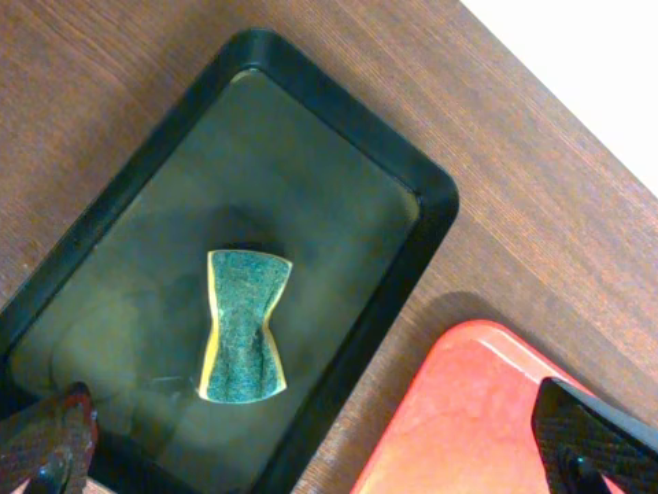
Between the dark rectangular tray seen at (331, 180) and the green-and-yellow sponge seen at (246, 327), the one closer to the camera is the green-and-yellow sponge.
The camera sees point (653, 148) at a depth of 39.1 cm.
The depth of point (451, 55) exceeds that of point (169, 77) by 7.4 cm.
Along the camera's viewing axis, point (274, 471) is 29.0 cm out.
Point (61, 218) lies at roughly 27.3 cm from the camera.
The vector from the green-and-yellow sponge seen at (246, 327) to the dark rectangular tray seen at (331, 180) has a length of 12.4 cm.
